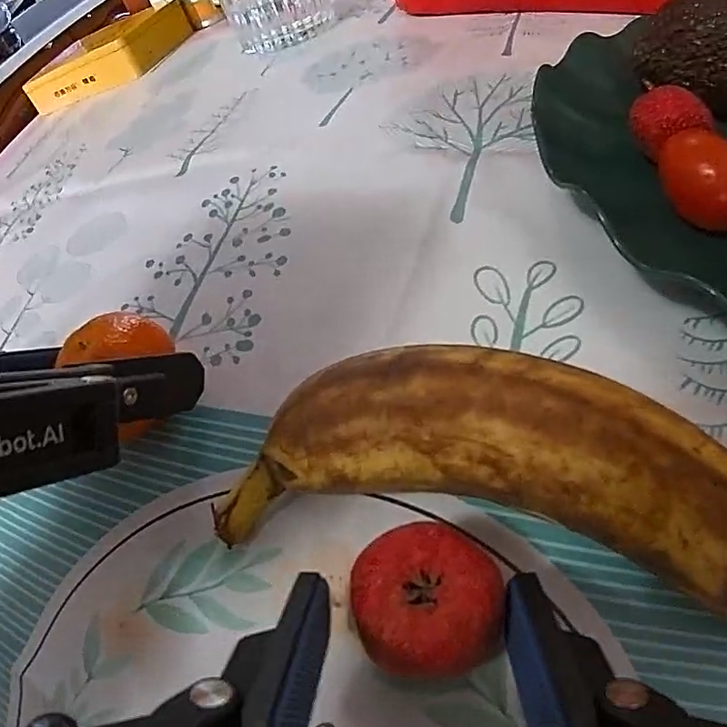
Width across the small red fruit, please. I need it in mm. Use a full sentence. Measured across, the small red fruit comes to 33 millimetres.
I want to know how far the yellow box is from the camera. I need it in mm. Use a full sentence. The range from the camera to the yellow box is 369 millimetres.
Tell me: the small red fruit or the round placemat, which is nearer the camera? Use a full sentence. Of the small red fruit and the round placemat, the lower depth value goes to the small red fruit.
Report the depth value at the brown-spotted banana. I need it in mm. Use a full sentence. The picture puts the brown-spotted banana at a depth of 112 millimetres.
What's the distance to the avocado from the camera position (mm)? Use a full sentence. The avocado appears at a camera distance of 159 millimetres.
